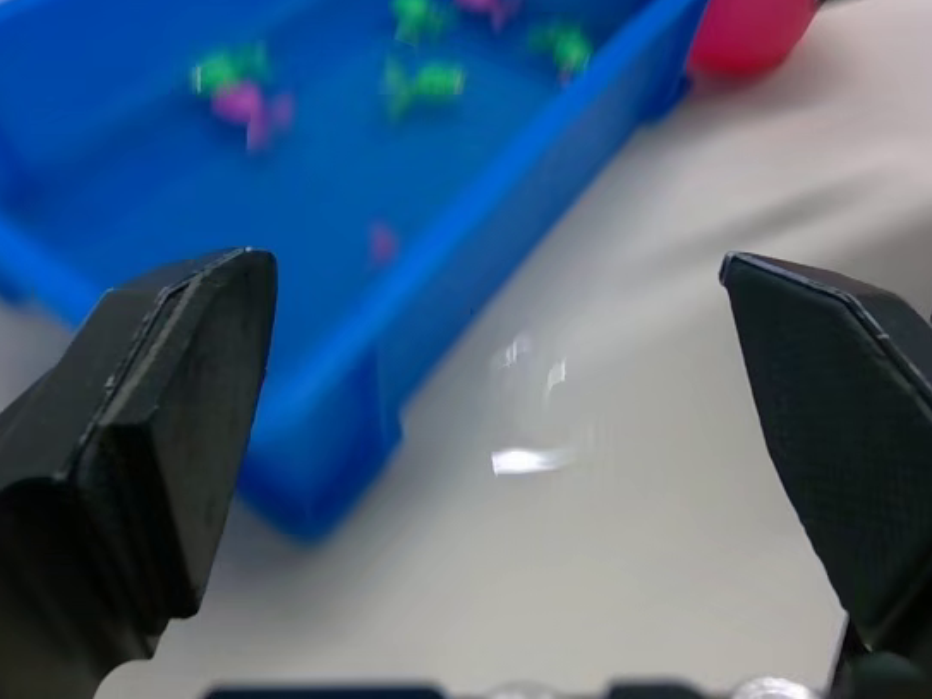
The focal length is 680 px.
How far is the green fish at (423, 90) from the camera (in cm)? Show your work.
True span ~ 3.6 cm
Edge pixels: (387, 90), (462, 90)
Span in pixels = 462 - 387 = 75 px
Depth = focal length * true span / span in pixels = 680 * 3.6 / 75 = 32.6 cm
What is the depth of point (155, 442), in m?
0.060
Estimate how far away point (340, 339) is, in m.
0.161
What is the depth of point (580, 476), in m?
0.220
